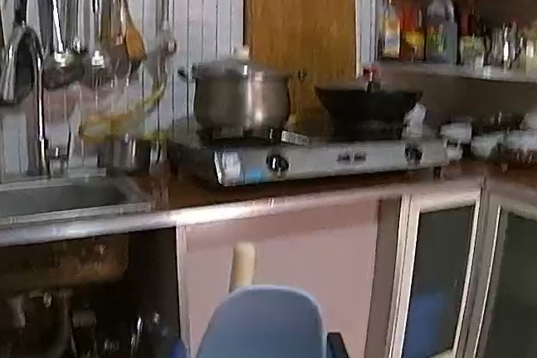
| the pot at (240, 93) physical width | 22.9 cm. |
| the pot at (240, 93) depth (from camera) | 117.4 cm. |
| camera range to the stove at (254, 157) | 110.2 cm. |
